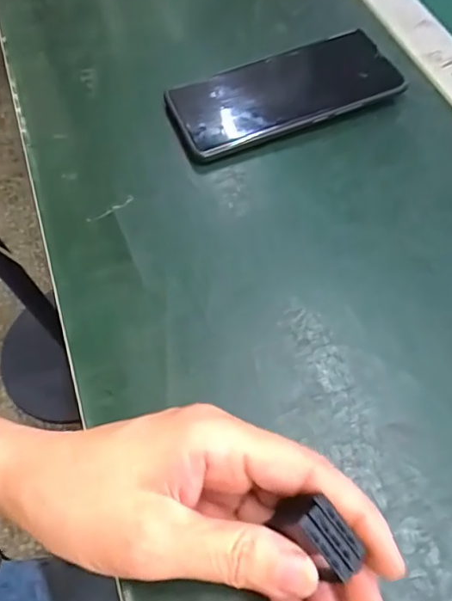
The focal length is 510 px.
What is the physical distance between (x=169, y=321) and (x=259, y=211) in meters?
0.093

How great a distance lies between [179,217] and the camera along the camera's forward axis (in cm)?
33.2

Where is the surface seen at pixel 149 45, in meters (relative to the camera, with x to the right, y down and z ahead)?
(-0.063, -0.211, 0.423)

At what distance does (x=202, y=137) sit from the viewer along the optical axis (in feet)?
1.136

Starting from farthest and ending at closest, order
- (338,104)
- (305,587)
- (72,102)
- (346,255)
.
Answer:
(72,102) > (338,104) > (346,255) > (305,587)

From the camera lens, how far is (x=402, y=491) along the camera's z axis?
0.801 feet

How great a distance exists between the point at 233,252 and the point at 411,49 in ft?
0.758

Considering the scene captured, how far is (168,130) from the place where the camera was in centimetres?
37.2

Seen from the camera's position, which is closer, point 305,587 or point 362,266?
point 305,587

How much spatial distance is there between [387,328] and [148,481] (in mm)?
164

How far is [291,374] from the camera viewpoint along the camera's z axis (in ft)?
0.903

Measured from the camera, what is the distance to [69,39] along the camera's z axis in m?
0.423

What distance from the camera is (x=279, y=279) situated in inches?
11.77

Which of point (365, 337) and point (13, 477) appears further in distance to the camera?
point (365, 337)

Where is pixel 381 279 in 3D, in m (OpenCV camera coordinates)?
(0.091, -0.012, 0.297)

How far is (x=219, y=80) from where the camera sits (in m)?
0.381

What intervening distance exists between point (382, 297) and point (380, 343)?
0.093 ft

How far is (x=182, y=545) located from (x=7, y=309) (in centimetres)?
105.3

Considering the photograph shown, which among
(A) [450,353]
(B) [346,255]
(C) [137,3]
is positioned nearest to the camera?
(A) [450,353]

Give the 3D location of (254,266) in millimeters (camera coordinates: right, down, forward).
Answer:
(17, -21, 305)

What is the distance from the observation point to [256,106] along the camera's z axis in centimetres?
36.5

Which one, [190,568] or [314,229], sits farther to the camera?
[314,229]

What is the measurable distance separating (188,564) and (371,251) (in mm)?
204
